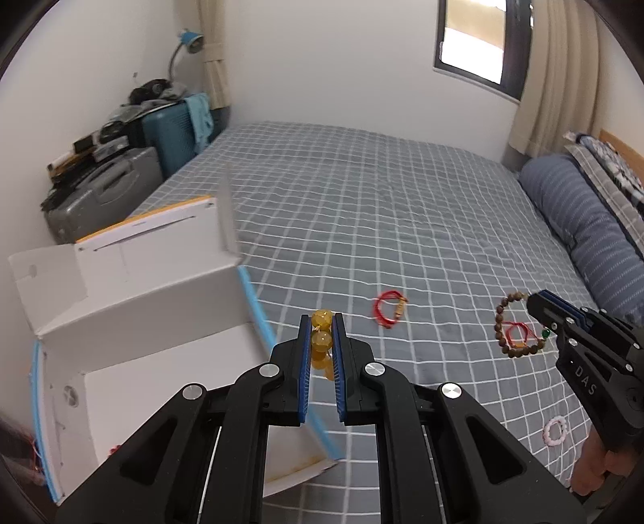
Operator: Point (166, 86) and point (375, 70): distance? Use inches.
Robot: 35.4
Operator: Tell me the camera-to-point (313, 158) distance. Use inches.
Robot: 33.7
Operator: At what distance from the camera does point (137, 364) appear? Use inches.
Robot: 10.7
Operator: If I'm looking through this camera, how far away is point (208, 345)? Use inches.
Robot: 12.4
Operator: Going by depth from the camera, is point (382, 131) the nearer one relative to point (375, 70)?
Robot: No.
